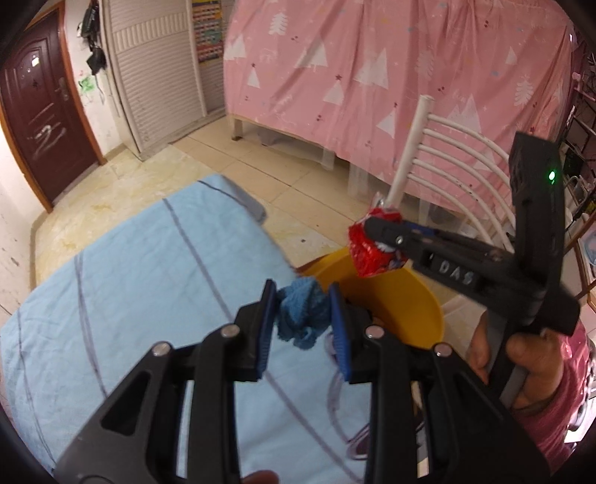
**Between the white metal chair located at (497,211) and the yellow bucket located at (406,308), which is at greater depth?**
The white metal chair.

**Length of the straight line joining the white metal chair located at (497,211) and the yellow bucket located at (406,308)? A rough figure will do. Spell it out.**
Ninety centimetres.

